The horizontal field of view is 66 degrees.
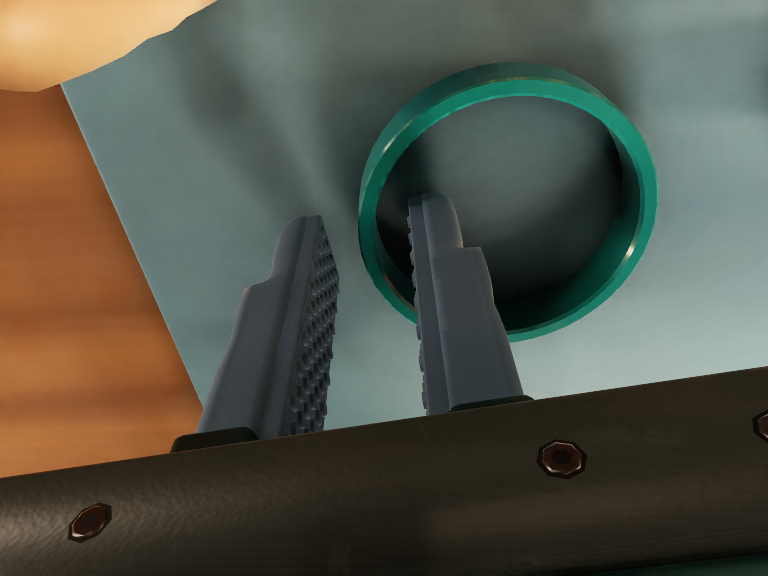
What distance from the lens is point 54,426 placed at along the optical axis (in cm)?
21.4

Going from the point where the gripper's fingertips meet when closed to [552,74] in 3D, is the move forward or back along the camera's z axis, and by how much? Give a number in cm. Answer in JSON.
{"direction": "back", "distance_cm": 2.5}

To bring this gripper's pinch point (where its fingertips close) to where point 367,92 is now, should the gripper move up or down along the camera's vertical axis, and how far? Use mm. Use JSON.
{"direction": "up", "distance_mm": 33}

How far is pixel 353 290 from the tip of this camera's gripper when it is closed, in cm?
2.2

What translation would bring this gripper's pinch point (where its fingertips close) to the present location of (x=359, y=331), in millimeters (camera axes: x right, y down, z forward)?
(-4, 26, 25)

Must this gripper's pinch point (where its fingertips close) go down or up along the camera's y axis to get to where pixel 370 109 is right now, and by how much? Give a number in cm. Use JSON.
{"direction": "up", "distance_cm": 3.0}

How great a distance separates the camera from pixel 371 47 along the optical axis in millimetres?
132

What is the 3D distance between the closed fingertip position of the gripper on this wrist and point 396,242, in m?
0.010

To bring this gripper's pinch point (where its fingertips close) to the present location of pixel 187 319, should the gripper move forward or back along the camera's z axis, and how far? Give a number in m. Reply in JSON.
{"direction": "forward", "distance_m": 0.022}

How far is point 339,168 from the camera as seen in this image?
0.148m

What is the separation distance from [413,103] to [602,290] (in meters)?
0.068

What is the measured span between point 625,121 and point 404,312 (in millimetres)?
70

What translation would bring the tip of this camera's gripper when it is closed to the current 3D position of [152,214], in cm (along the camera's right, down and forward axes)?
(-5.8, -0.7, 0.3)

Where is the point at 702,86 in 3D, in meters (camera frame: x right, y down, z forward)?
(0.075, -0.047, 0.138)

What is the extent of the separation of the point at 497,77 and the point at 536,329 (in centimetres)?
6.8

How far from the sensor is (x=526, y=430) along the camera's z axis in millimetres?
62

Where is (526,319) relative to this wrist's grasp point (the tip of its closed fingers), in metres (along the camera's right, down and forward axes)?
(0.043, 0.021, 0.011)

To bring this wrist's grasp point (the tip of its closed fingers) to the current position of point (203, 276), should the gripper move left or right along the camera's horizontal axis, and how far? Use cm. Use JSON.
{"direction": "left", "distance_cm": 4.8}

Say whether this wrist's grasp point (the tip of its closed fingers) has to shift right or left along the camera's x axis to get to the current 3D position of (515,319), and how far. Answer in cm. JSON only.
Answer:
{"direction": "right", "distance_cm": 4.0}

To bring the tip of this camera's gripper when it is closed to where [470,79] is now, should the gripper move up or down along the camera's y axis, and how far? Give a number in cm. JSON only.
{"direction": "up", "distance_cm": 3.3}
